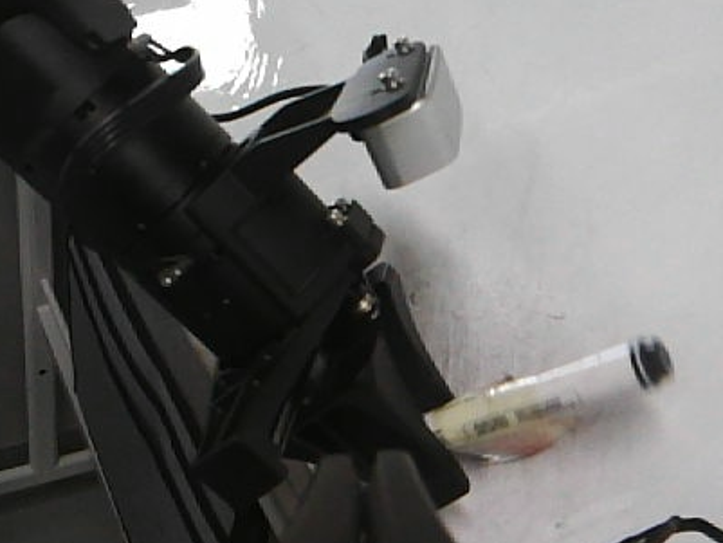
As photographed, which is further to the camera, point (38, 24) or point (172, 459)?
point (172, 459)

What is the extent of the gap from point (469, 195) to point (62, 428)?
3.457ft

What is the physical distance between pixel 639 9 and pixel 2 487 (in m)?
1.195

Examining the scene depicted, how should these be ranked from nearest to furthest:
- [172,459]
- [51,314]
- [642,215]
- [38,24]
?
[38,24] < [642,215] < [172,459] < [51,314]

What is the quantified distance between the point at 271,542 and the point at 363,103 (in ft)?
1.130

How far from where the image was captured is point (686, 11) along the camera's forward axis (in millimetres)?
355

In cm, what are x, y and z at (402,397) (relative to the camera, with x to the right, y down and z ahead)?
(1.4, 4.3, 30.2)

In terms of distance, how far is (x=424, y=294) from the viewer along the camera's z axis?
379mm

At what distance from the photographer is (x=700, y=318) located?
0.305m

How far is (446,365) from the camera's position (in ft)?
1.177

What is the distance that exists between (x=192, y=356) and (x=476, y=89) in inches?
7.68

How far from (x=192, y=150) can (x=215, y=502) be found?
362mm

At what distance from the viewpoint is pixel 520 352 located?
341mm

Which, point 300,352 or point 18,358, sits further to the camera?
point 18,358

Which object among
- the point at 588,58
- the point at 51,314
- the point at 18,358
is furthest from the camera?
the point at 18,358

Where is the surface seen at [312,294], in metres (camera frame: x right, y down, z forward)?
(-0.015, 0.007, 0.280)

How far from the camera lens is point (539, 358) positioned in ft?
1.099

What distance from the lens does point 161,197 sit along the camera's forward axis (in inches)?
10.87

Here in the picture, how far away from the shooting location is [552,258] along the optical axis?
349 millimetres

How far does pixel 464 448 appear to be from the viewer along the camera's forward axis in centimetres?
32.2

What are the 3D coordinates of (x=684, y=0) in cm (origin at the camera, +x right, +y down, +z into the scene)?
(13.0, -10.9, 35.7)

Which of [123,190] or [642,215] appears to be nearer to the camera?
[123,190]

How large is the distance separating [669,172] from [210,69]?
30.2 centimetres
